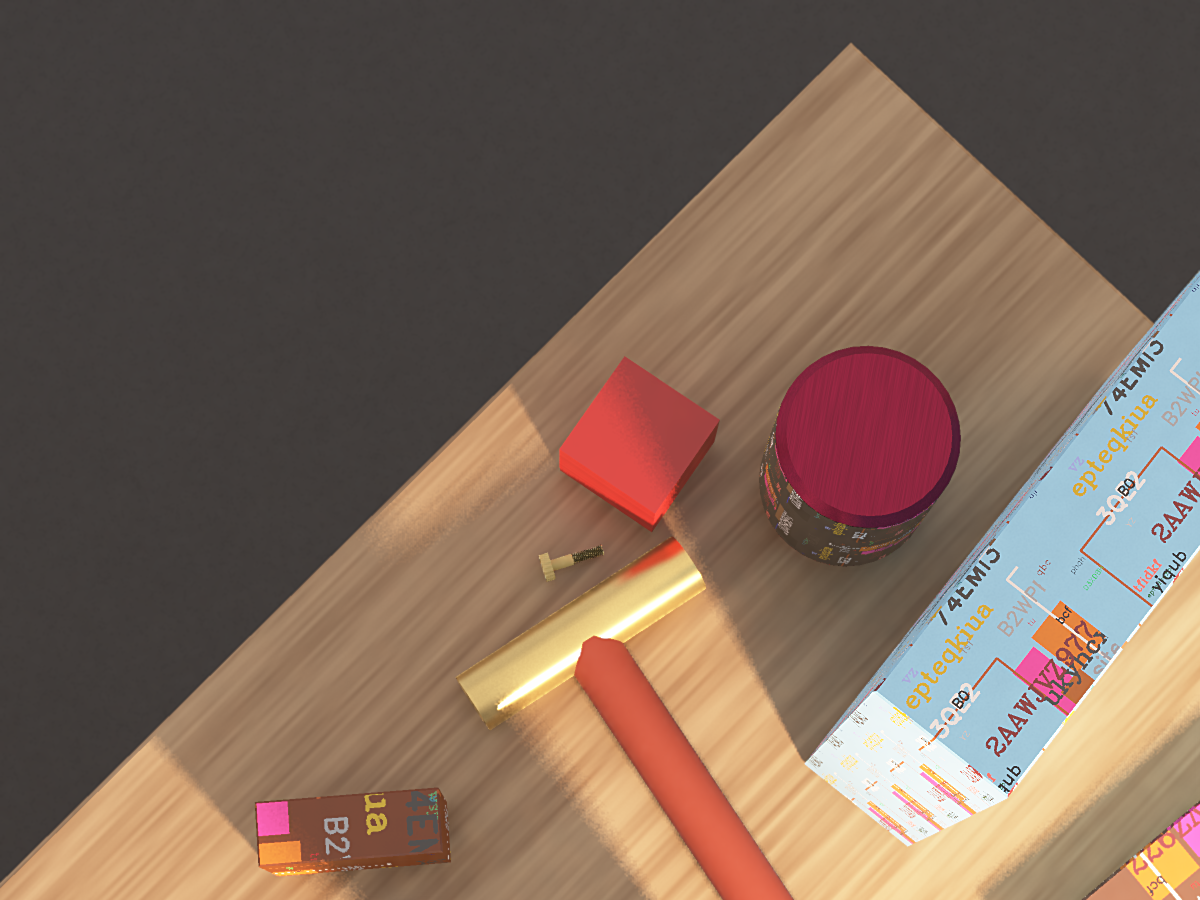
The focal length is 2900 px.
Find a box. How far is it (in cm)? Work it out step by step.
Position in the image: (352, 832)
Opposite edges: (257, 839), (447, 824)
Span in pixels = √((447 − 257)² + (839 − 824)²) = 191 px
Real span ≈ 7.5 cm
Depth = focal length × real span ÷ span in pixels = 2900 × 7.5 ÷ 191 = 113.9 cm
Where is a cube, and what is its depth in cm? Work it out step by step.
Position in the image: (638, 444)
Opposite edges: (601, 497), (674, 389)
Span in pixels = √((674 − 601)² + (497 − 389)²) = 130 px
Real span ≈ 5.8 cm
Depth = focal length × real span ÷ span in pixels = 2900 × 5.8 ÷ 130 = 129.4 cm
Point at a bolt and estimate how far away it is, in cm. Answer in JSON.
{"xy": [566, 561], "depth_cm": 124.5}
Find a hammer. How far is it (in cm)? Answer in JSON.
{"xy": [631, 707], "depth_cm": 121.6}
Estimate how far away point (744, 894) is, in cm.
120.3
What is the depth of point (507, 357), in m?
2.221
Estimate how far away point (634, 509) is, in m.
1.231
